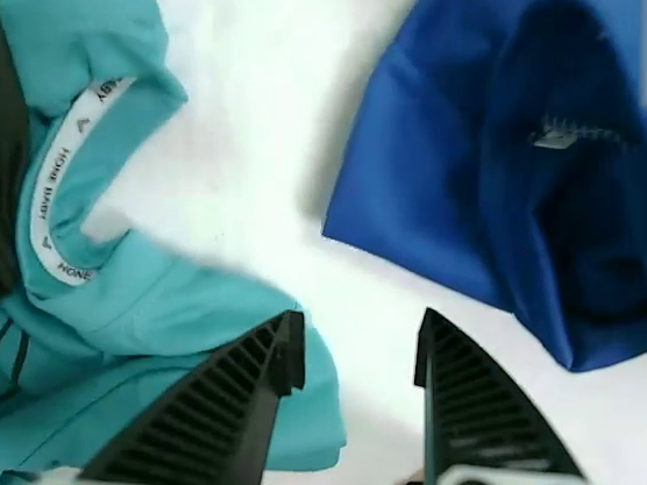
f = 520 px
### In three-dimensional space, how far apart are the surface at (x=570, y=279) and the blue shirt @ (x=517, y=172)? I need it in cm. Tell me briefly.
roughly 3.9 cm

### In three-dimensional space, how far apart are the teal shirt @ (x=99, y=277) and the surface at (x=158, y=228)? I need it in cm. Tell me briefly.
roughly 2.9 cm

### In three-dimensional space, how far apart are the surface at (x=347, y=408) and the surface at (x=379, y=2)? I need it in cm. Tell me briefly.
roughly 16.0 cm

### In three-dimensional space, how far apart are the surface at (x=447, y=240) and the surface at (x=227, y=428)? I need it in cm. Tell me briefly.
roughly 11.5 cm

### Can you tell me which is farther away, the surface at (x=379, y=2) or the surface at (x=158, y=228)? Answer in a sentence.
The surface at (x=158, y=228) is farther.

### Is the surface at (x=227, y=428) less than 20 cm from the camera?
yes

